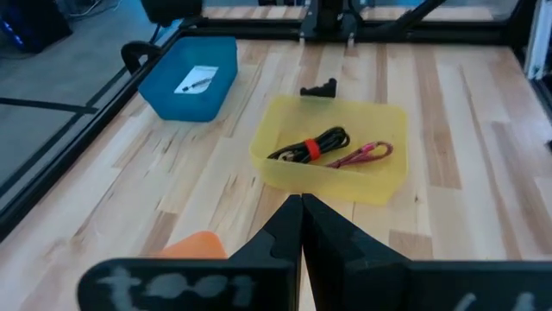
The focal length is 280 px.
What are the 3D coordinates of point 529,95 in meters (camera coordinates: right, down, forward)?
(0.420, -0.106, 0.462)

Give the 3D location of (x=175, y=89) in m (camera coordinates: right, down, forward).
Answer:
(-0.204, -0.138, 0.554)

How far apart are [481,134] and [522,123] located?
0.225ft

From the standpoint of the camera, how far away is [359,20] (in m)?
0.636

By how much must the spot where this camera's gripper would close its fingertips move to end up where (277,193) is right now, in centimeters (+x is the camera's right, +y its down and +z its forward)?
(-1.1, 2.8, 27.2)

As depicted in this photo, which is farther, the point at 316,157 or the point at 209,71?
the point at 209,71

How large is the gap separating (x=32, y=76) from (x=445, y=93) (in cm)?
319.6

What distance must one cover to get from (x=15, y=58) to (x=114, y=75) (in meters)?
1.259

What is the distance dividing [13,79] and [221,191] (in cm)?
313.4

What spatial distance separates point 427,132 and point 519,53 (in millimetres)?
313

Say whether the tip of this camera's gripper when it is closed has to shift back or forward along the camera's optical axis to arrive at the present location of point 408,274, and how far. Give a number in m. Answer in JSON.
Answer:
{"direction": "back", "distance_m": 0.074}

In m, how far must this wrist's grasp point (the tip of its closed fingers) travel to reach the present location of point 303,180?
0.243

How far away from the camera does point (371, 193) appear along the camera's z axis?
1.105ft

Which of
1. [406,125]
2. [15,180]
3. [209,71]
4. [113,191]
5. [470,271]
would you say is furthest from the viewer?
[15,180]

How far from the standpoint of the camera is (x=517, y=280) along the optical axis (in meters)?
0.035

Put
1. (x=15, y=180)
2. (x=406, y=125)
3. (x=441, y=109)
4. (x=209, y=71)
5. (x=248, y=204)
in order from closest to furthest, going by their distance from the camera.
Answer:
1. (x=406, y=125)
2. (x=248, y=204)
3. (x=441, y=109)
4. (x=209, y=71)
5. (x=15, y=180)

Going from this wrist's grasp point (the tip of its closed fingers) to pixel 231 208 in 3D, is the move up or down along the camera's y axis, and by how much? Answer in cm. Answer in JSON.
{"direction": "down", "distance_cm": 4.7}

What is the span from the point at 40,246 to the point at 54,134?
77.29 inches

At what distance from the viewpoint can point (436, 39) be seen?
0.584m

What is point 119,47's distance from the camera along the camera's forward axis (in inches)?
105.30

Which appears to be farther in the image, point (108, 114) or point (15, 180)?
point (15, 180)

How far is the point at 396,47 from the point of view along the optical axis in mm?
597

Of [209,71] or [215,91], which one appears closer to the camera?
[215,91]

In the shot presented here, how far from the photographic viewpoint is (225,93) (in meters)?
0.526

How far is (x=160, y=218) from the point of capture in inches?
14.64

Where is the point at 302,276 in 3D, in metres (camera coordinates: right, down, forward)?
(0.027, 0.129, 0.307)

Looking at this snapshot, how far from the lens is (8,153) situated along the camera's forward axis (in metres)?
1.796
